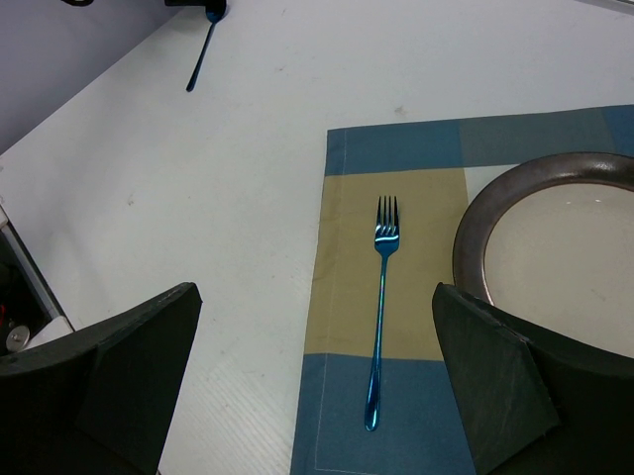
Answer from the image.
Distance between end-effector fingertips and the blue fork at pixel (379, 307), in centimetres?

Something like 22.0 cm.

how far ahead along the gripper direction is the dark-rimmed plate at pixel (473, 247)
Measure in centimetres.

Around 13.6 cm to go.

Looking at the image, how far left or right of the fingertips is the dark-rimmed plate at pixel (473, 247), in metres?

Estimate: 0.139 m to the right.

